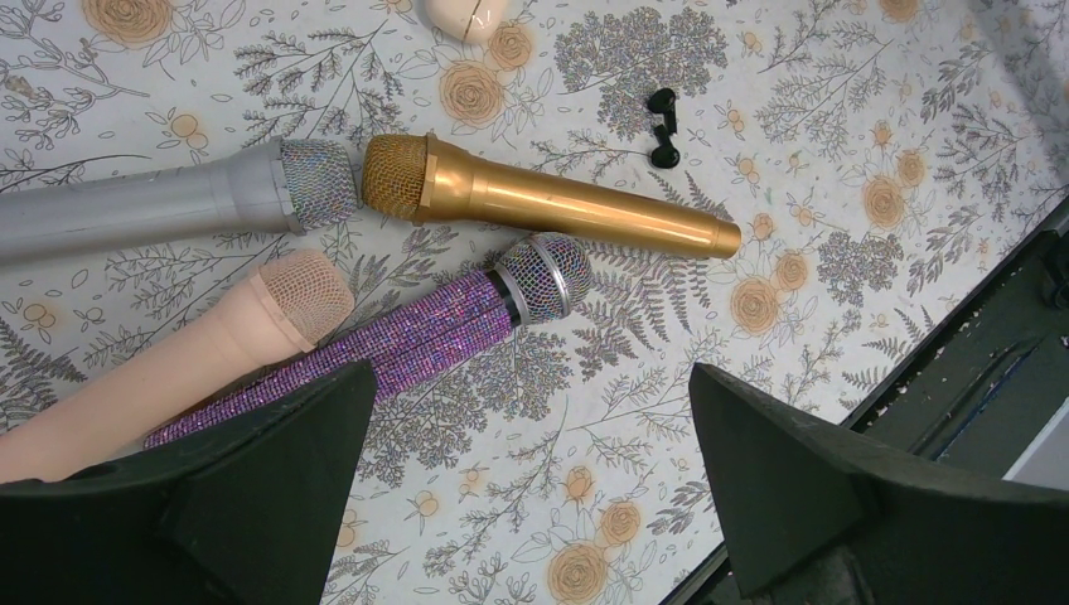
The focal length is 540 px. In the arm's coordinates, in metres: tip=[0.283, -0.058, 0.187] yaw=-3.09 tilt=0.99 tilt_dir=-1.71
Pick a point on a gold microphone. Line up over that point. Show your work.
Gold microphone: at (433, 183)
Spot straight below the gripper: (457, 366)
Error right in the picture ≈ -0.016 m
Error up in the picture ≈ 0.093 m
Picture right, in the arm's axes = (cos(yaw), sin(yaw)) = (cos(-3.09), sin(-3.09)) = (-0.999, -0.052)
Picture up, in the arm's axes = (-sin(yaw), cos(yaw)) = (0.052, -0.999)
Move = error right × picture right + error up × picture up = -0.016 × (-0.999, -0.052) + 0.093 × (0.052, -0.999) = (0.021, -0.092) m
New position = tip + move = (0.283, -0.058) + (0.021, -0.092) = (0.304, -0.150) m
Distance to move = √(0.021² + (-0.092)²) = 0.094 m
Lined up before moving (within 0.02 m)? 0.094 ≥ 0.02, so no
